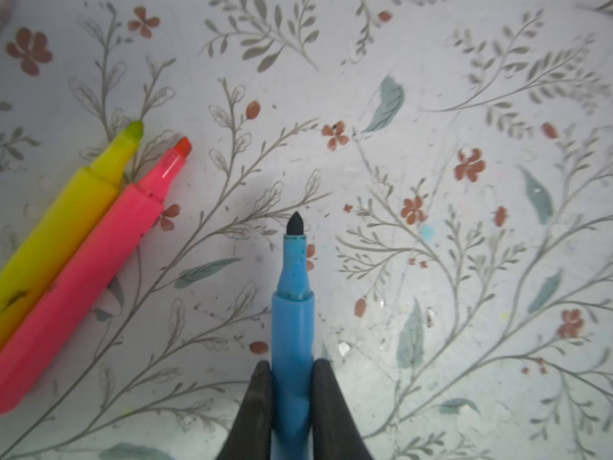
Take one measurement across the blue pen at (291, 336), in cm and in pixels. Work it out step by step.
True size ≈ 1.4 cm
Opposite edges: (272, 336), (313, 336)
Apparent size = 313 − 272 = 41 px
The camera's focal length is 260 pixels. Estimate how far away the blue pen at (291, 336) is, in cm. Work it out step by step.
Depth = focal length × true size ÷ apparent size = 260 × 1.4 ÷ 41 = 8.9 cm
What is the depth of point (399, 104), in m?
0.12
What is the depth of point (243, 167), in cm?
11.4
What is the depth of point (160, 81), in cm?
11.0
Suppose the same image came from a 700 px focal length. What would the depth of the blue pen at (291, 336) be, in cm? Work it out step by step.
Depth = focal length × true size ÷ apparent size = 700 × 1.4 ÷ 41 = 23.9 cm
